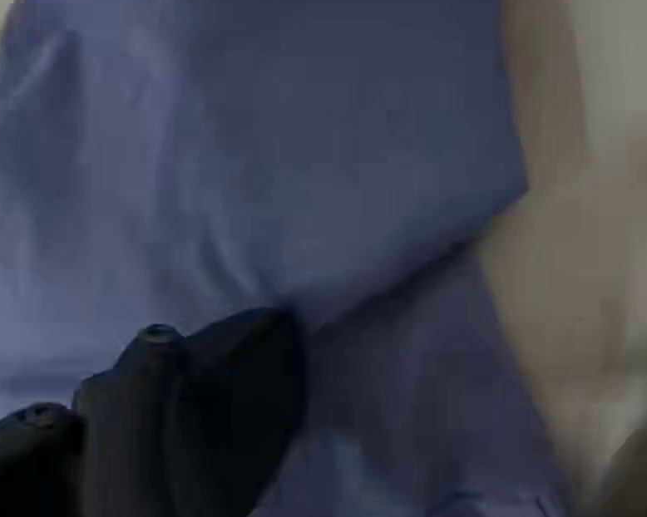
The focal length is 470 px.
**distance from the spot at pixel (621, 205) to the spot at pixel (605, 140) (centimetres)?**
1.4

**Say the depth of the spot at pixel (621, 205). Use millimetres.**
78

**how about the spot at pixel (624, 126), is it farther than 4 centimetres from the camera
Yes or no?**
Yes

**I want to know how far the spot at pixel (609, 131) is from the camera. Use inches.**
3.1

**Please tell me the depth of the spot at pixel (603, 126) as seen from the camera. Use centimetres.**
7.8

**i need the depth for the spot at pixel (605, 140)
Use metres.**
0.078

